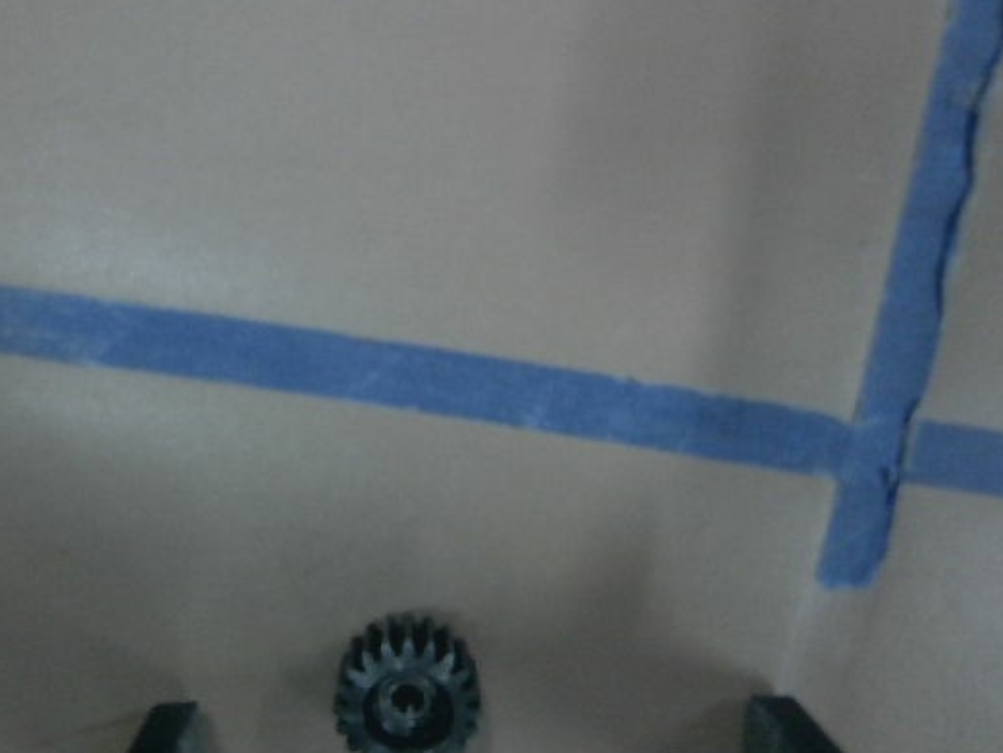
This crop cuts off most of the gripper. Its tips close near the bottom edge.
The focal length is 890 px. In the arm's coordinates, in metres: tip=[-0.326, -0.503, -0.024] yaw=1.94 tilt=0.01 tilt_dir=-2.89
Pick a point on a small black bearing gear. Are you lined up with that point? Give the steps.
Small black bearing gear: at (411, 698)
Going straight down, the gripper lands at: (467, 718)
Offset right in the image ≈ -0.010 m
Offset up in the image ≈ 0.013 m
Image right, in the arm's axes = (cos(yaw), sin(yaw)) = (cos(1.94), sin(1.94)) = (-0.361, 0.933)
Image up, in the arm's axes = (-sin(yaw), cos(yaw)) = (-0.933, -0.361)
Move = offset right × image right + offset up × image up = -0.010 × (-0.361, 0.933) + 0.013 × (-0.933, -0.361) = (-0.009, -0.014) m
Target = tip + move = (-0.326, -0.503) + (-0.009, -0.014) = (-0.335, -0.517) m
Length of the move = √((-0.009)² + (-0.014)²) = 0.017 m
Lined up (within 0.02 m)? 0.017 < 0.02, so yes
